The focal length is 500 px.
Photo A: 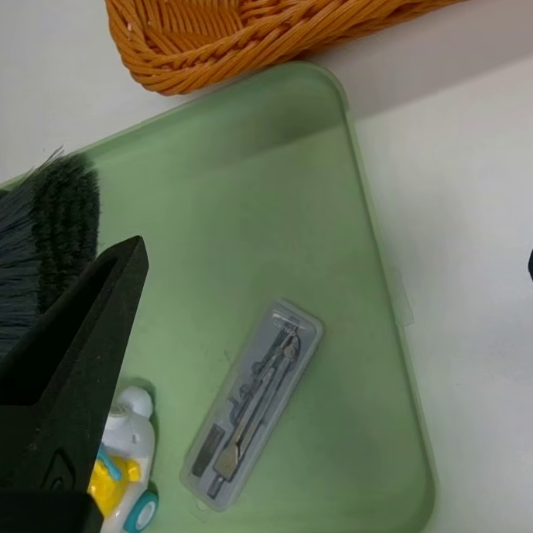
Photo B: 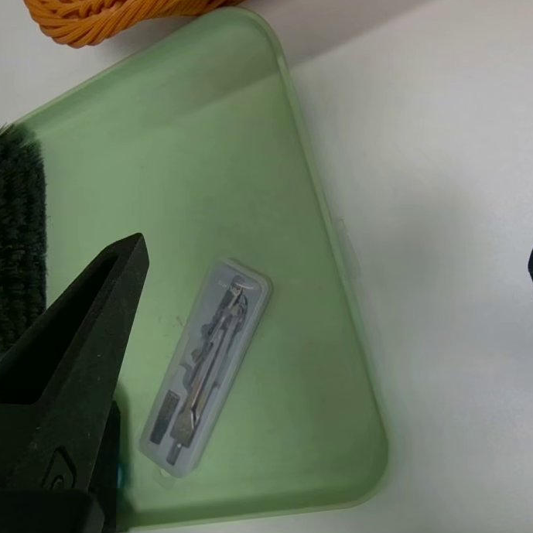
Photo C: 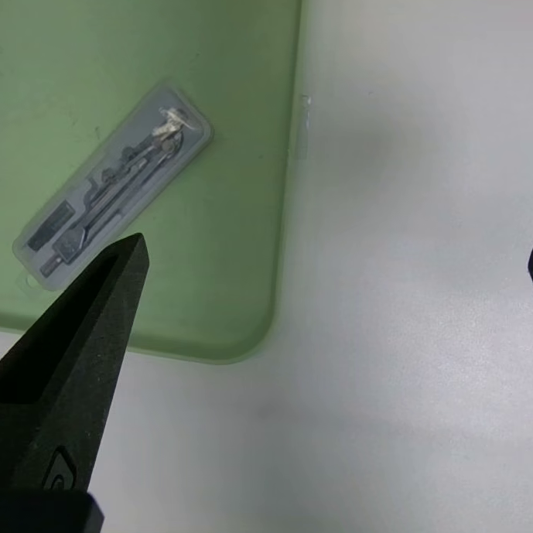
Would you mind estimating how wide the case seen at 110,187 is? 38 mm
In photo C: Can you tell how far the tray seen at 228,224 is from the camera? 262 mm
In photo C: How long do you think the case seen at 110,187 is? 125 mm
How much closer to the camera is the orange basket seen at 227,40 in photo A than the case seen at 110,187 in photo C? 46 mm
